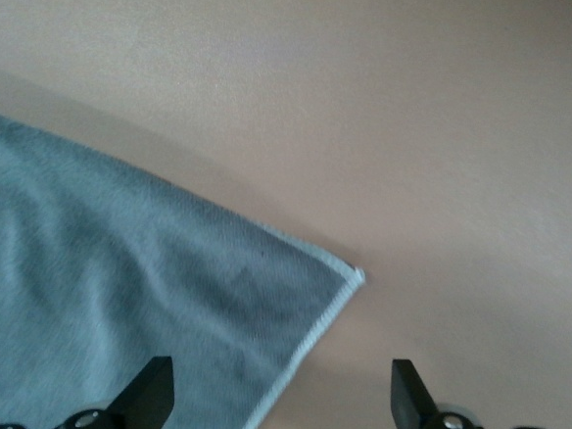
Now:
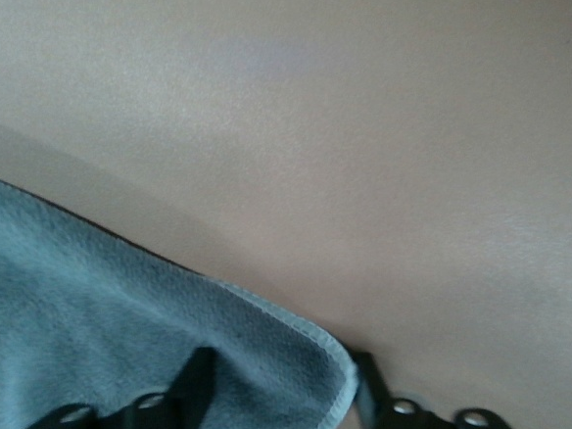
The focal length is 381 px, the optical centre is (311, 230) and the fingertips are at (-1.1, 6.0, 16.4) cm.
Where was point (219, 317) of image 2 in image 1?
[248, 241]
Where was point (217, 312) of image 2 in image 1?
[247, 238]
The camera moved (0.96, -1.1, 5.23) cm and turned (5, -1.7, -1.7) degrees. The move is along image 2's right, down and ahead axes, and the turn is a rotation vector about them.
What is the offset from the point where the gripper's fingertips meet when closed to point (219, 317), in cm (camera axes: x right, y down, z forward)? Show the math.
Match in image 1: (248, 241)
Lens distortion: small
Without the rotation = (248, 241) rotated by (-5, 1.7, 1.7) degrees = (258, 273)
Disparity in y = 273 − 317 = -44 px
Pixels from centre = 273 − 230 = 43 px
Depth = (focal length × move down − pixels from centre × move ahead) ÷ disparity = (381 × (-1.1) − 43 × 5.23) ÷ (-44) = (-419.1 − 224.89) ÷ (-44) = -643.99 ÷ (-44) = 14.6 cm
Right of the camera = (x − centre x) × depth ÷ focal length = (219 − 311) × 14.6 ÷ 381 = -3.5 cm
Down from the camera = (y − centre y) × depth ÷ focal length = (317 − 230) × 14.6 ÷ 381 = 3.3 cm
Offset = (right, down, depth) − fingertips = (-3.5, 3.3, 14.6) − (-1.1, 6.0, 16.4) = (-2.4, -2.7, -1.8) cm
Between the fingers? no
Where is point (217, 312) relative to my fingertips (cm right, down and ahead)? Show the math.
Match in image 1: (247, 238)
Lens distortion: small
Without the rotation = (247, 238) rotated by (-5, 1.7, 1.7) degrees = (258, 270)
Disparity in y = 270 − 312 = -42 px
Pixels from centre = 270 − 230 = 40 px
Depth = (focal length × move down − pixels from centre × move ahead) ÷ disparity = (381 × (-1.1) − 40 × 5.23) ÷ (-42) = (-419.1 − 209.2) ÷ (-42) = -628.3 ÷ (-42) = 15.0 cm
Right of the camera = (x − centre x) × depth ÷ focal length = (217 − 311) × 15.0 ÷ 381 = -3.7 cm
Down from the camera = (y − centre y) × depth ÷ focal length = (312 − 230) × 15.0 ÷ 381 = 3.2 cm
Offset = (right, down, depth) − fingertips = (-3.7, 3.2, 15.0) − (-1.1, 6.0, 16.4) = (-2.6, -2.8, -1.4) cm
Between the fingers? no
